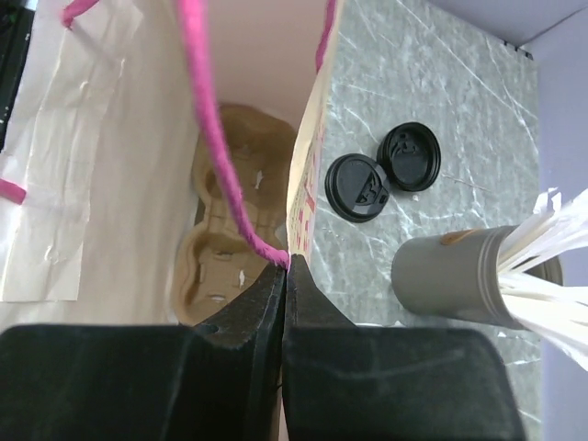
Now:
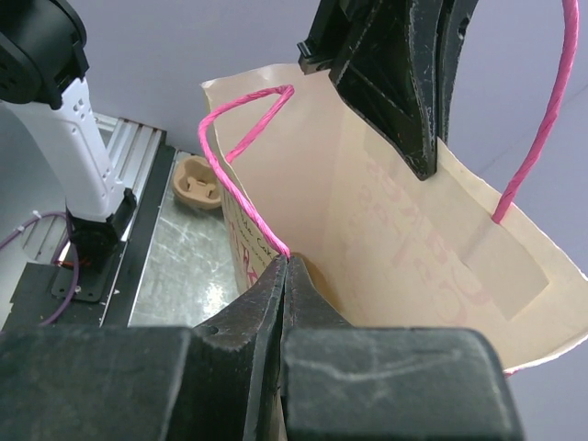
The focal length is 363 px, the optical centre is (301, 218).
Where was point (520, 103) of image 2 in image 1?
out of view
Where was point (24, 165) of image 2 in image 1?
out of view
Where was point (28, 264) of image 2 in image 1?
out of view
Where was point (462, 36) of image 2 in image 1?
out of view
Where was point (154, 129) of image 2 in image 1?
out of view
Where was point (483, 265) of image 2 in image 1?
out of view
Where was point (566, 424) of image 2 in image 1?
out of view
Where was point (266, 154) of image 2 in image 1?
out of view
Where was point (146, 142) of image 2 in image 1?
out of view
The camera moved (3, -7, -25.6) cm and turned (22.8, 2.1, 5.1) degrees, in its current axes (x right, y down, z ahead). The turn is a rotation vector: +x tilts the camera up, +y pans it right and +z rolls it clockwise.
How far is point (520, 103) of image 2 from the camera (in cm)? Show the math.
Match in image 1: out of view, so can't triangulate
Estimated depth ~ 71.5 cm
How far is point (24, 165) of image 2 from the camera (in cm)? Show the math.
Match in image 1: out of view, so can't triangulate
Estimated depth ~ 62.9 cm
